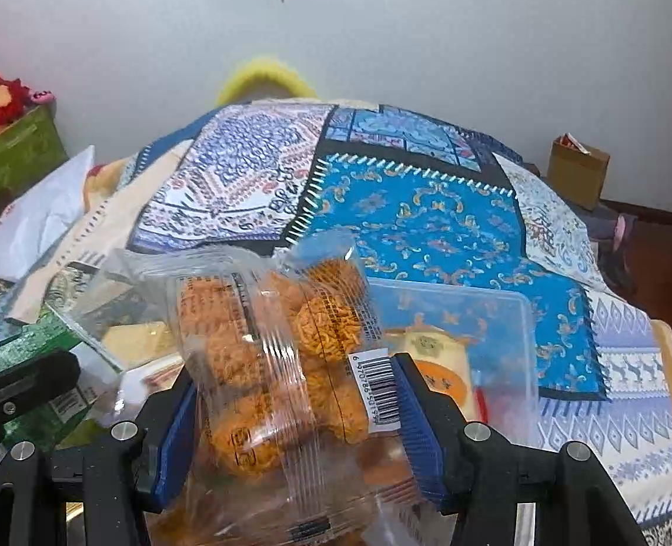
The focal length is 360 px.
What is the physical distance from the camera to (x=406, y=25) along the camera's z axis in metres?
0.943

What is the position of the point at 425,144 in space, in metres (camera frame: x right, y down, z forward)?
(0.111, -0.156, 0.416)

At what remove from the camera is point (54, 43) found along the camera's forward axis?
0.913 meters

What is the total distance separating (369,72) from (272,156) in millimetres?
893

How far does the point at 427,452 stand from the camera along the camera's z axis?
0.076 meters

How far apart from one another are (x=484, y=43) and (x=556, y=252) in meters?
0.988

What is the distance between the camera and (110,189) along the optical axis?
587 mm

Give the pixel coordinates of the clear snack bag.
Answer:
(284, 364)

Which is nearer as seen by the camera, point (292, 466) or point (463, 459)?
point (463, 459)

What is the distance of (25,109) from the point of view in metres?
0.985

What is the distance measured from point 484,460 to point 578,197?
3.990ft

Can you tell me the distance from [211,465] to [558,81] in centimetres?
143.3

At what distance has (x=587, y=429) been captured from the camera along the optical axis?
0.593 feet

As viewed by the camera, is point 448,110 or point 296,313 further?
point 448,110

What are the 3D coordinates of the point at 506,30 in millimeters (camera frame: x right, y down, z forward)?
(584, -782, 901)

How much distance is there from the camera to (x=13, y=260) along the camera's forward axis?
565 mm

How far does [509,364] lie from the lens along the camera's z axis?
0.495 ft

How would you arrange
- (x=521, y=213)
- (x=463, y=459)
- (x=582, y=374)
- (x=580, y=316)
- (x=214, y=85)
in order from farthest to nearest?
(x=214, y=85), (x=521, y=213), (x=580, y=316), (x=582, y=374), (x=463, y=459)

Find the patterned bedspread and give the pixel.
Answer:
[425, 224]
